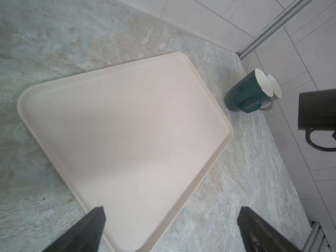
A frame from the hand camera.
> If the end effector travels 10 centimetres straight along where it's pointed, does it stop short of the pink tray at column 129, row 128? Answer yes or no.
yes
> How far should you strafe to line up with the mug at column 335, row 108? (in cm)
right by 30.0 centimetres
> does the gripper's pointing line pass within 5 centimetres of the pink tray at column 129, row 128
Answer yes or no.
no
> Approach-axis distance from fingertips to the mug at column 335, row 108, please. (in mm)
186 millimetres
